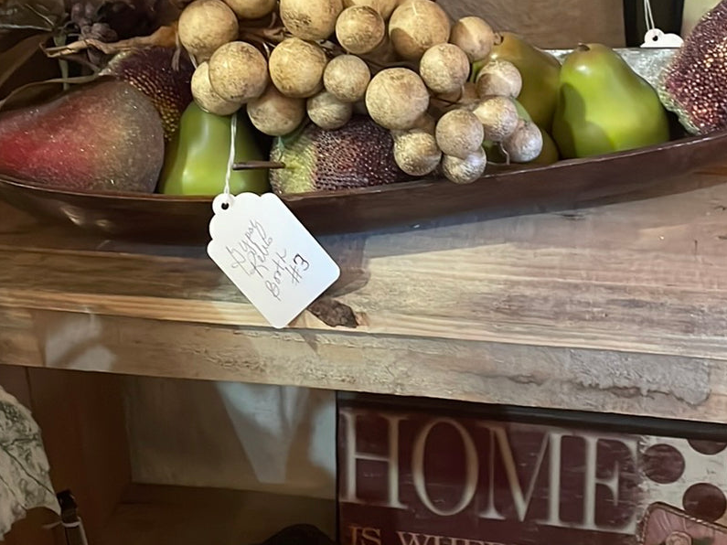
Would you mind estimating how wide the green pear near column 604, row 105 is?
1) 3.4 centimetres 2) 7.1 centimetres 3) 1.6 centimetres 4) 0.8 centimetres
2)
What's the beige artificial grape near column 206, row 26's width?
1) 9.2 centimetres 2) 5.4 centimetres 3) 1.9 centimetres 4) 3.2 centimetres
4)
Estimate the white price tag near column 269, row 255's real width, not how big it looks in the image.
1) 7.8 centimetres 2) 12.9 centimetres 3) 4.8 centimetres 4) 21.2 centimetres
3)
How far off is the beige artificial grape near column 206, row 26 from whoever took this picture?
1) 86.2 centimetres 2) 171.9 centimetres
1)
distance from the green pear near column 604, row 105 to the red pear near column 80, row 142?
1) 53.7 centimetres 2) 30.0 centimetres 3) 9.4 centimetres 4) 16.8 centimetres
2)
